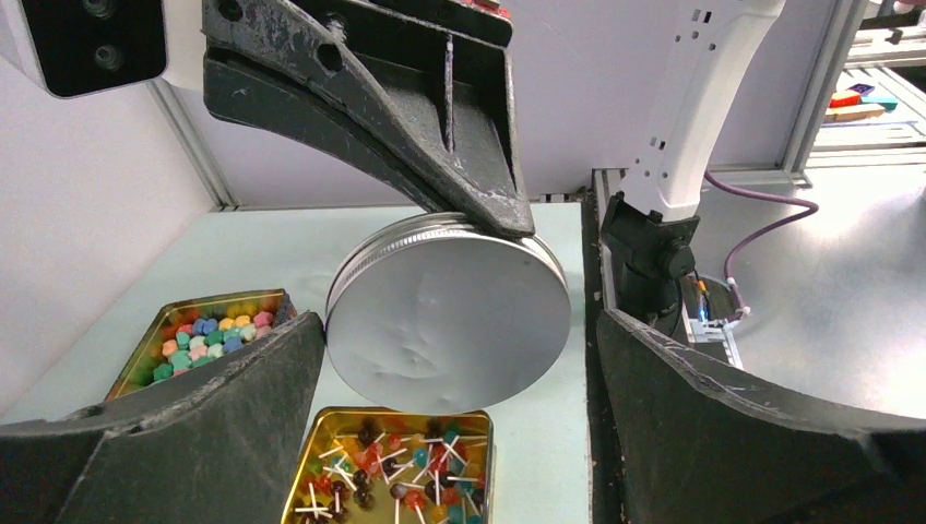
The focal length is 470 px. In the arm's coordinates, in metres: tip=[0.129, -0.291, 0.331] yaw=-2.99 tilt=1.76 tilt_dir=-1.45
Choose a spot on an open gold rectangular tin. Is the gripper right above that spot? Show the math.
Open gold rectangular tin: pixel (387, 464)
Where the gripper would land: (458, 318)
Gap right in the image ≈ -0.120 m
Gap up in the image ≈ 0.116 m (as if seen from straight overhead; perspective puts the point's pixel below the landing spot)
Image right, in the arm's axes = (cos(yaw), sin(yaw)) = (cos(-2.99), sin(-2.99)) = (-0.989, -0.151)
Image up, in the arm's axes = (-sin(yaw), cos(yaw)) = (0.151, -0.989)
Move = gap right × image right + gap up × image up = -0.120 × (-0.989, -0.151) + 0.116 × (0.151, -0.989) = (0.136, -0.097) m
Goal = tip + move = (0.129, -0.291) + (0.136, -0.097) = (0.265, -0.388) m
Distance to move = √(0.136² + (-0.097)²) = 0.167 m
Lined up (within 0.02 m)? 0.167 ≥ 0.02, so no
